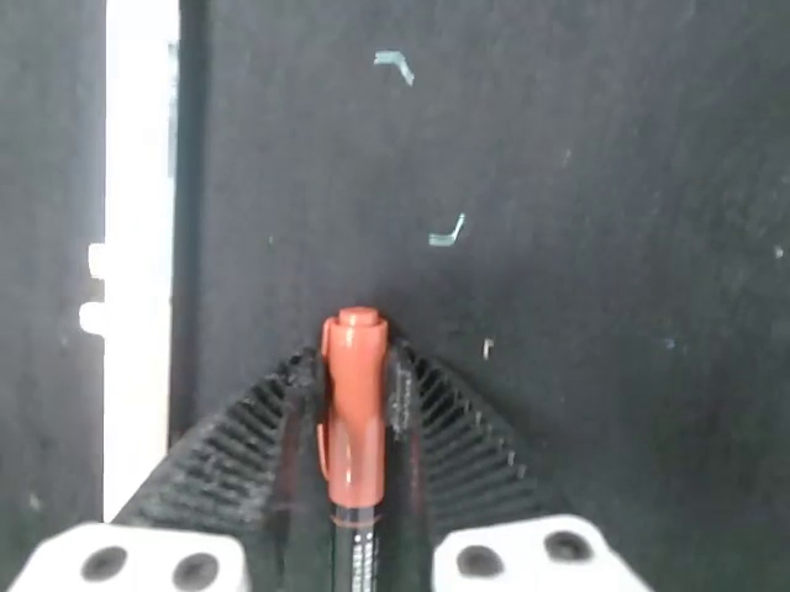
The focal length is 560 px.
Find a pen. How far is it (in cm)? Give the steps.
Pixel: (354, 333)
Edge pixels: (318, 448), (384, 450)
Apparent size = √((384 - 318)² + (450 - 448)²) = 66 px
True size ≈ 1.5 cm
Depth = focal length · true size / apparent size = 560 · 1.5 / 66 = 12.7 cm
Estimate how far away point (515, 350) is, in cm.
12.6
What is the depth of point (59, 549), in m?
0.073
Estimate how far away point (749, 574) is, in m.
0.138
